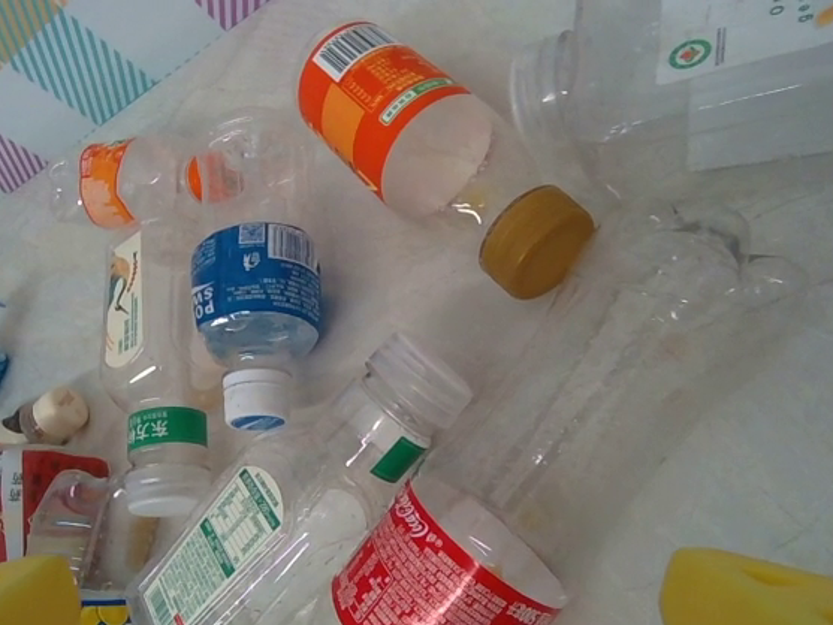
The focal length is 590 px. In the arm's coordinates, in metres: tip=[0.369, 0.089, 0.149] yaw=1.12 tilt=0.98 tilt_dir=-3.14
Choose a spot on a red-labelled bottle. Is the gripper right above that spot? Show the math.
Red-labelled bottle: pixel (447, 598)
Going straight down, the gripper lands at: (591, 587)
Gap right in the picture ~ -0.025 m
Gap up in the picture ~ -0.002 m
Picture right, in the arm's axes = (cos(yaw), sin(yaw)) = (cos(1.12), sin(1.12)) = (0.436, 0.900)
Picture up, in the arm's axes = (-sin(yaw), cos(yaw)) = (-0.900, 0.436)
Move = gap right * picture right + gap up * picture up = -0.025 * (0.436, 0.900) + (-0.002) * (-0.900, 0.436) = (-0.009, -0.023) m
New position = tip + move = (0.369, 0.089) + (-0.009, -0.023) = (0.360, 0.066) m
Distance to move = sqrt((-0.009)**2 + (-0.023)**2) = 0.025 m
Lined up (within 0.02 m)? 0.025 >= 0.02, so no
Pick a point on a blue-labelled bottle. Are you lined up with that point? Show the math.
Blue-labelled bottle: pixel (257, 299)
Going straight down, the gripper lands at: (591, 587)
Gap right in the picture ~ -0.111 m
Gap up in the picture ~ 0.121 m
Picture right, in the arm's axes = (cos(yaw), sin(yaw)) = (cos(1.12), sin(1.12)) = (0.436, 0.900)
Picture up, in the arm's axes = (-sin(yaw), cos(yaw)) = (-0.900, 0.436)
Move = gap right * picture right + gap up * picture up = -0.111 * (0.436, 0.900) + 0.121 * (-0.900, 0.436) = (-0.157, -0.047) m
New position = tip + move = (0.369, 0.089) + (-0.157, -0.047) = (0.212, 0.042) m
Distance to move = sqrt((-0.157)**2 + (-0.047)**2) = 0.164 m
Lined up (within 0.02 m)? 0.164 >= 0.02, so no
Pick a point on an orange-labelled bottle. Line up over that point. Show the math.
Orange-labelled bottle: pixel (410, 127)
Going straight down, the gripper lands at: (591, 587)
Gap right in the picture ~ -0.027 m
Gap up in the picture ~ 0.169 m
Picture right, in the arm's axes = (cos(yaw), sin(yaw)) = (cos(1.12), sin(1.12)) = (0.436, 0.900)
Picture up, in the arm's axes = (-sin(yaw), cos(yaw)) = (-0.900, 0.436)
Move = gap right * picture right + gap up * picture up = -0.027 * (0.436, 0.900) + 0.169 * (-0.900, 0.436) = (-0.164, 0.049) m
New position = tip + move = (0.369, 0.089) + (-0.164, 0.049) = (0.205, 0.138) m
Distance to move = sqrt((-0.164)**2 + 0.049**2) = 0.171 m
Lined up to begin with (within 0.02 m)? 0.171 >= 0.02, so no
